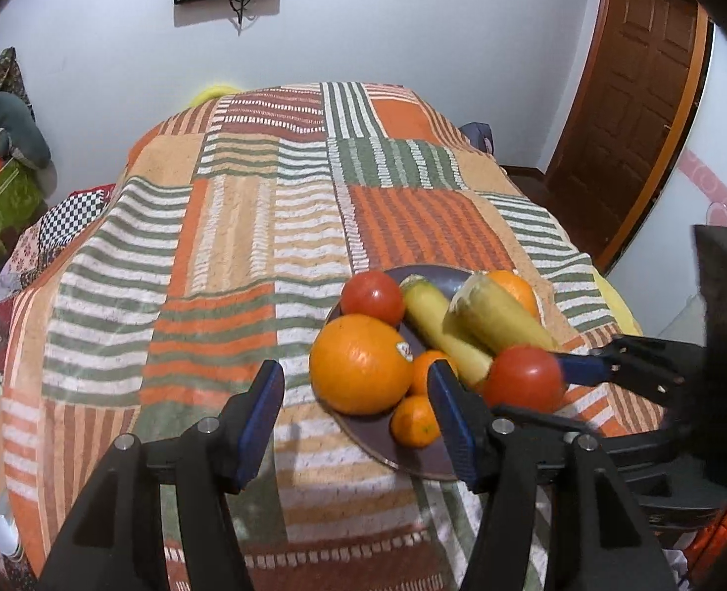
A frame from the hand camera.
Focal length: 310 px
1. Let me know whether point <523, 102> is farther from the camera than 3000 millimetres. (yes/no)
No
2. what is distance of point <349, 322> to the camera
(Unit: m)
I'd estimate 0.184 metres.
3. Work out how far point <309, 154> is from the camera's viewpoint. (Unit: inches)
It's 17.0 inches away.
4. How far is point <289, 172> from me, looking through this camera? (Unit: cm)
39.7 centimetres or so.
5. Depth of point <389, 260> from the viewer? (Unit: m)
Point <389, 260> sits about 0.305 metres away.
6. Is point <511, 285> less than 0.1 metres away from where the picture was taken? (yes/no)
No
